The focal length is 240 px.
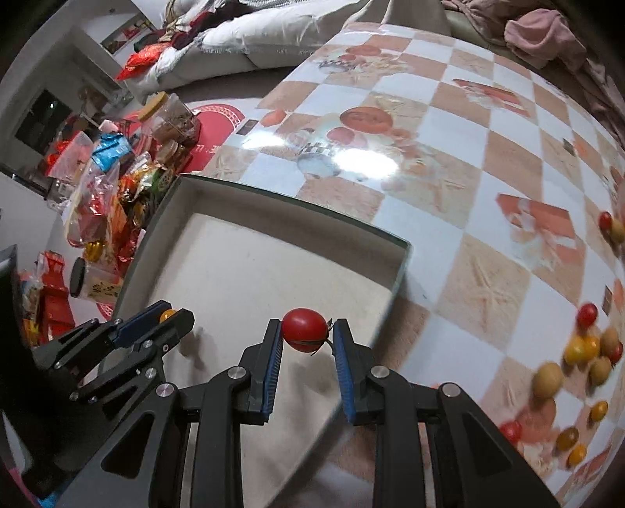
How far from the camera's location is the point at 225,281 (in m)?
0.184

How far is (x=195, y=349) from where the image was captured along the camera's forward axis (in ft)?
0.572

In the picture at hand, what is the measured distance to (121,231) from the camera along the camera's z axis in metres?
0.424

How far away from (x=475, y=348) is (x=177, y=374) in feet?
0.763

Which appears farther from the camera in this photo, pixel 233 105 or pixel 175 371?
pixel 233 105

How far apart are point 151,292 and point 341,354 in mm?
209

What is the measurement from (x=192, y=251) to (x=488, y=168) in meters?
0.274

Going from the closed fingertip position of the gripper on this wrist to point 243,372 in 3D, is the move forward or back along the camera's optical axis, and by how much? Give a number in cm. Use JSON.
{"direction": "back", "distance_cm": 5.3}

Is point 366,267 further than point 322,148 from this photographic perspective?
No

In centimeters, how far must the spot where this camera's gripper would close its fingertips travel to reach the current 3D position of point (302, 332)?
2.3

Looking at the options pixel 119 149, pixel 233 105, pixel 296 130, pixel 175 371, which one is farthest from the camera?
pixel 233 105

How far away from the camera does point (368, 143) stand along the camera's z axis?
0.186m

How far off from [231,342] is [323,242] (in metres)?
0.101

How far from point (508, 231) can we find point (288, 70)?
1.544 m

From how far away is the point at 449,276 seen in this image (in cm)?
14.1

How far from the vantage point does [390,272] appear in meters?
0.152

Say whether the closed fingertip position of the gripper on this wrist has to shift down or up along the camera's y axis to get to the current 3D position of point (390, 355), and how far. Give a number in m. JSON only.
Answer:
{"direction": "down", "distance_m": 0.020}

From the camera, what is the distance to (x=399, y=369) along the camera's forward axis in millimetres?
136

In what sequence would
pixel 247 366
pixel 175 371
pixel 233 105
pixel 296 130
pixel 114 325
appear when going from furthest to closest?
pixel 233 105, pixel 296 130, pixel 175 371, pixel 114 325, pixel 247 366

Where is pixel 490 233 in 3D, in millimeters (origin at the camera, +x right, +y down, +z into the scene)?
(134, -24, 138)

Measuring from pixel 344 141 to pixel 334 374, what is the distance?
0.190m

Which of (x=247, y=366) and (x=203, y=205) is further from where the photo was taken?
(x=203, y=205)

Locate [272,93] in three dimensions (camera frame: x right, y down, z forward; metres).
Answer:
(-0.044, -0.223, 0.249)

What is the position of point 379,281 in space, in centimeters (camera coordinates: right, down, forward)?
(4.8, 1.0, 15.3)

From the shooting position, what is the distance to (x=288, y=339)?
0.365 ft

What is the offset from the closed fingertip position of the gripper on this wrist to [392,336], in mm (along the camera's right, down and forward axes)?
(54, 8, 14)

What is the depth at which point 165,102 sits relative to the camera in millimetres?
450
